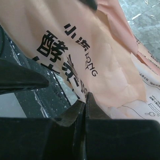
Question: The paper bag at pixel (96, 50) nearer to the lens than the spot at pixel (4, 62)?
Answer: Nope.

Question: The spot at pixel (153, 71) nearer to the lens than the spot at pixel (54, 90)?
Answer: Yep.

Question: The spot at pixel (120, 30) nearer to the lens than the spot at pixel (111, 94)?
Answer: Yep.

Question: i need the depth for the spot at pixel (120, 108)
Report lengths in cm. Round it. Spell it out.
Answer: Sixteen centimetres.

